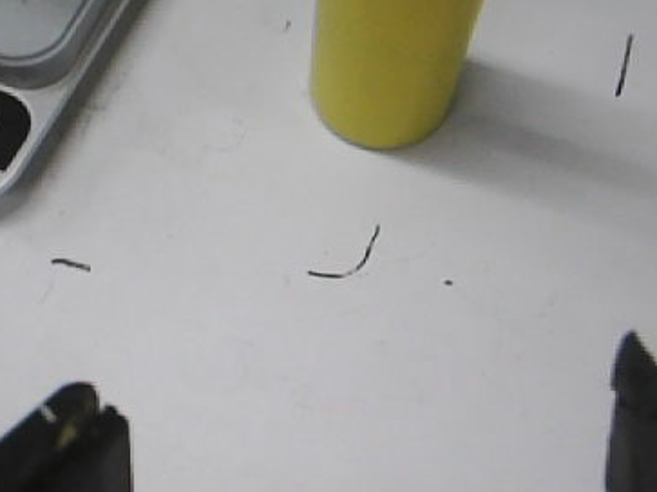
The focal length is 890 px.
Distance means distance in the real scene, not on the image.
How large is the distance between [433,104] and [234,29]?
0.341 feet

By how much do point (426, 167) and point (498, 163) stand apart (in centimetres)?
3.2

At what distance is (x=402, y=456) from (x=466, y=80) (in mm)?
174

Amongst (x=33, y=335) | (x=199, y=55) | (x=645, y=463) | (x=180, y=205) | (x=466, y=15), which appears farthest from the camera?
(x=199, y=55)

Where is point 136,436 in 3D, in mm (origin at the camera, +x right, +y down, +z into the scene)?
(-69, 68, 326)

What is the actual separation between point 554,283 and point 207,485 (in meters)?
0.158

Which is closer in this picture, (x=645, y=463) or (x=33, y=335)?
(x=645, y=463)

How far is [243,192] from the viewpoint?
0.371 m

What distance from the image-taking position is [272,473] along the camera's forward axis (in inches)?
12.76

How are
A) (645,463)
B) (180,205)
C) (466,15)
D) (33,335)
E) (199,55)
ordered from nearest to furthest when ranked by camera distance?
1. (645,463)
2. (466,15)
3. (33,335)
4. (180,205)
5. (199,55)

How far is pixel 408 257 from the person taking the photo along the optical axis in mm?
365

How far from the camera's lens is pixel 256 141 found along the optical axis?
382 mm

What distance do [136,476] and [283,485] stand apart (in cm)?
5.1

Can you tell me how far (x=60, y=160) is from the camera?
369 mm

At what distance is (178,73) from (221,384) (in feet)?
0.467

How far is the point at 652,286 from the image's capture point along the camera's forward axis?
1.205 ft

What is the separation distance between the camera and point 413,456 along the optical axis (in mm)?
331

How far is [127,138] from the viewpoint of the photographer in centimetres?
37.7

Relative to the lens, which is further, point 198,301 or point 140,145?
point 140,145

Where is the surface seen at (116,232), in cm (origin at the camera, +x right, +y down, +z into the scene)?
(-8.4, -0.6, 35.8)

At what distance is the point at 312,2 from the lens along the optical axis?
41.6cm

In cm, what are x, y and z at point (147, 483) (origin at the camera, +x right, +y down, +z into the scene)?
(-6.3, 8.3, 31.9)

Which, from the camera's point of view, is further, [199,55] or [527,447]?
[199,55]
